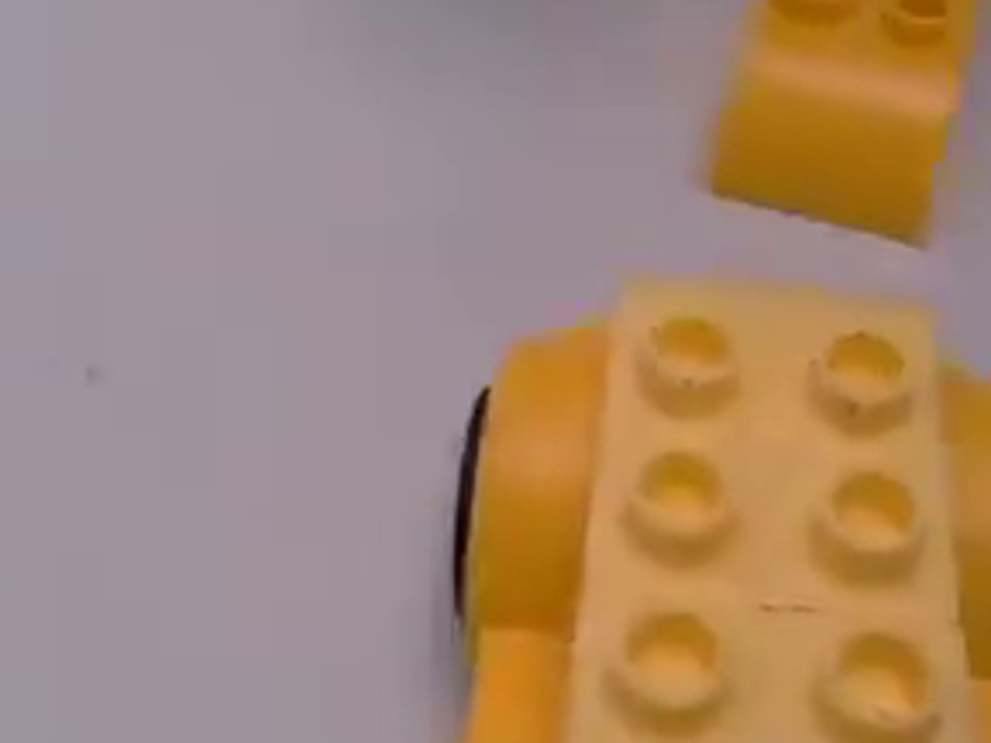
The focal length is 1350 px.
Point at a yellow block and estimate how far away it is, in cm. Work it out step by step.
Location: (841, 104)
Edges: (745, 42), (959, 94)
Size in the image = √((959 - 745)² + (94 - 42)²) = 220 px
True size ≈ 3.1 cm
Distance from the camera = focal length × true size / size in the image = 1350 × 3.1 / 220 = 19.0 cm
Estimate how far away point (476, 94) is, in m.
0.219
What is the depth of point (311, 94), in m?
0.218
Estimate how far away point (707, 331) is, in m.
0.130
